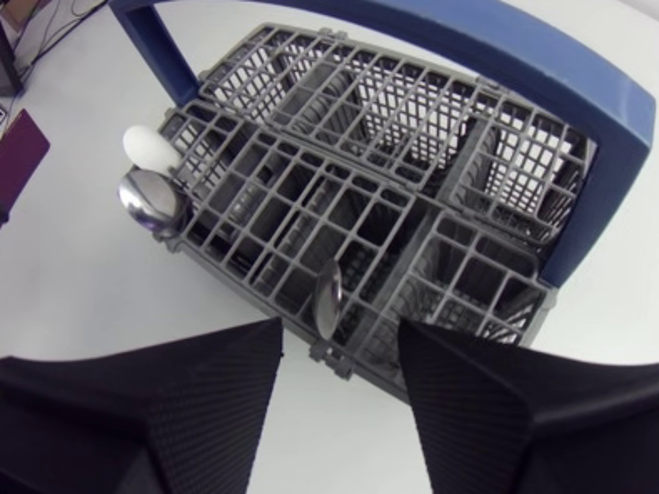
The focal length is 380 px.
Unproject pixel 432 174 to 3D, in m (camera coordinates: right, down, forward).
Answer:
(0.045, -0.031, 0.158)

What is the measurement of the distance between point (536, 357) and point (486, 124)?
120mm

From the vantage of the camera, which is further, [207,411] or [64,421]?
[207,411]

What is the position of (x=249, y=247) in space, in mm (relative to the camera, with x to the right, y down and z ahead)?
(-36, 1, 167)

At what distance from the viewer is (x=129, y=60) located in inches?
18.30

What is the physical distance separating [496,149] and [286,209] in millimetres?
103

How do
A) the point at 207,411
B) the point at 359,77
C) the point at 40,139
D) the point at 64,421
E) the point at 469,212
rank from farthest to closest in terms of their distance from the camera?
the point at 40,139, the point at 359,77, the point at 469,212, the point at 207,411, the point at 64,421

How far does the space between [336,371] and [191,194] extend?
4.29 inches

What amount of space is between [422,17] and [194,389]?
0.273 feet

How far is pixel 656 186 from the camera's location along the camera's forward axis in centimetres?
23.4

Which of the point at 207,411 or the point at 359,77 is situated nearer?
the point at 207,411

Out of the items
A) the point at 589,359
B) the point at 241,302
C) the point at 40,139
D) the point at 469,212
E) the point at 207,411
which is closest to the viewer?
the point at 207,411

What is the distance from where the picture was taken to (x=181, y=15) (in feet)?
1.561

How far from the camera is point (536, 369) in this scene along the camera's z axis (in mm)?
66

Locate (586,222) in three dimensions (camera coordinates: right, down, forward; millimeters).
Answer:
(69, -6, 86)

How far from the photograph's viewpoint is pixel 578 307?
22.5 cm

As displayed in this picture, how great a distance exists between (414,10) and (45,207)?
51.5 centimetres

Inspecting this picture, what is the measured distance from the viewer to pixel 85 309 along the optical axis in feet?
1.059

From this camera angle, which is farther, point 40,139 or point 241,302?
point 40,139

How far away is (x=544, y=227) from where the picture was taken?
13.3cm

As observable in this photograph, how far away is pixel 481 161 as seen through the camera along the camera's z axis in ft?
0.513

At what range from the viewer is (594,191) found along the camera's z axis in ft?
0.242

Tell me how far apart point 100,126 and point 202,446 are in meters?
0.493
